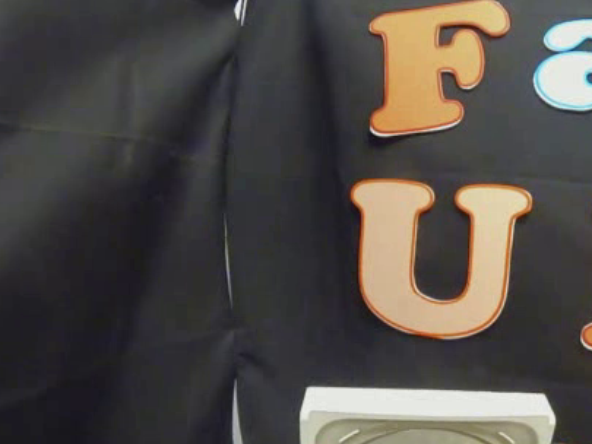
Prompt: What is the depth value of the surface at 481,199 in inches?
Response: 27.9

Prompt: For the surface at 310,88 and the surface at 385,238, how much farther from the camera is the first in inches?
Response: 4.8

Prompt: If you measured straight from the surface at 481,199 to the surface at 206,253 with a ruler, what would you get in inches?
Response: 21.4

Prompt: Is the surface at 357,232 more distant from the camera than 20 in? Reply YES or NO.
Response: YES

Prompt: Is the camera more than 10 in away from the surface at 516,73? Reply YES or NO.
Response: YES

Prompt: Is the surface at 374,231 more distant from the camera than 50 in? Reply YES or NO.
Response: NO

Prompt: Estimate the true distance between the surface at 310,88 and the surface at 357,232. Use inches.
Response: 13.5

